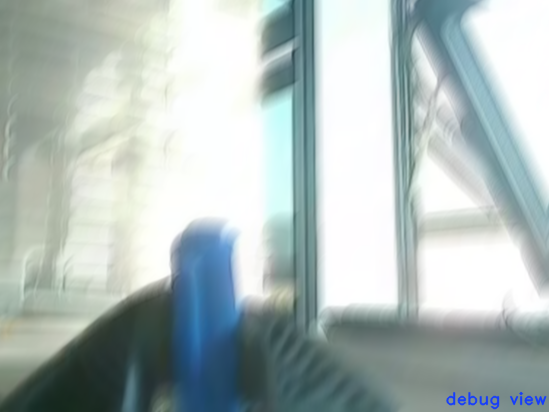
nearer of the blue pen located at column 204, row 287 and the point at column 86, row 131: the blue pen located at column 204, row 287
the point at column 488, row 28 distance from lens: 36.5 inches
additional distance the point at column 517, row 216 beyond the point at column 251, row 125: 6.5 inches
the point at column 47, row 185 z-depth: 27.4 inches
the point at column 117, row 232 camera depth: 28.7 inches
